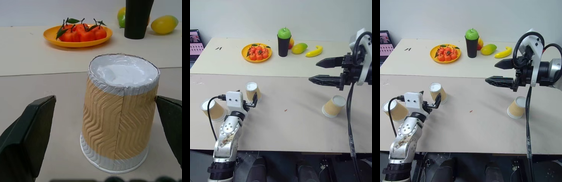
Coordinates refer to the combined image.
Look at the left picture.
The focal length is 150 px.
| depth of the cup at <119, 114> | 10.4 centimeters |
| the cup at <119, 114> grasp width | 5.7 centimeters |
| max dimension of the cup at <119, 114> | 10.4 centimeters |
